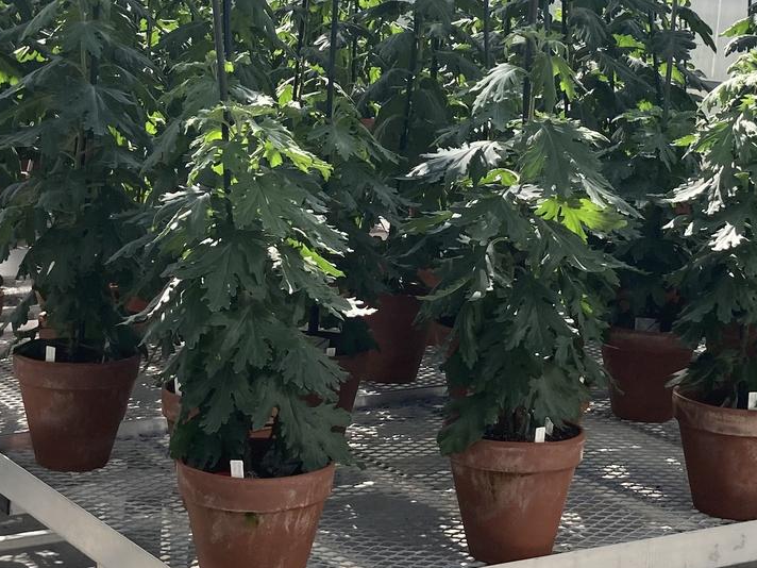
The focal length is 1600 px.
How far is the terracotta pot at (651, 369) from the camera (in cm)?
355.5
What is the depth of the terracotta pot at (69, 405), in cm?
309.4
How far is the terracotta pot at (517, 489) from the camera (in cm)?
270.7
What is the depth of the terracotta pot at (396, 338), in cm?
376.8
